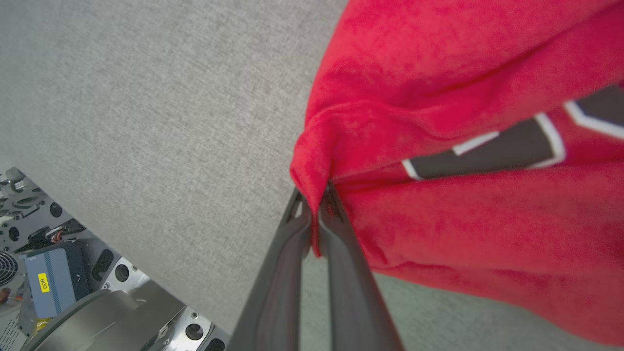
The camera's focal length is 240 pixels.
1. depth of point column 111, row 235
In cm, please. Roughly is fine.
approx. 14 centimeters
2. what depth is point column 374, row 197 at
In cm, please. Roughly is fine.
approx. 10 centimeters
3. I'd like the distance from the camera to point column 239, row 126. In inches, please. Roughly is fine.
approx. 4 inches
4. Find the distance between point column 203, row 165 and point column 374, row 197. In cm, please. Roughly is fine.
approx. 8 centimeters
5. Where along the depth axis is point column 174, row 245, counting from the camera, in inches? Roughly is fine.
approx. 5 inches
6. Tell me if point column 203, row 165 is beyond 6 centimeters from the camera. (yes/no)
yes
